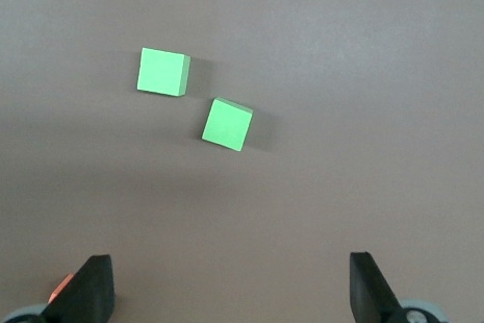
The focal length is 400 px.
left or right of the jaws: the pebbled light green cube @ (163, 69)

left

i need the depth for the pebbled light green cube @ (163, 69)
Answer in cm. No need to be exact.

~57 centimetres

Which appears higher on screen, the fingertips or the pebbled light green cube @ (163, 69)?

the pebbled light green cube @ (163, 69)

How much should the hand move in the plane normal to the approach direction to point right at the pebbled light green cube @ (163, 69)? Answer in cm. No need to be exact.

left 12 centimetres, then up 7 centimetres

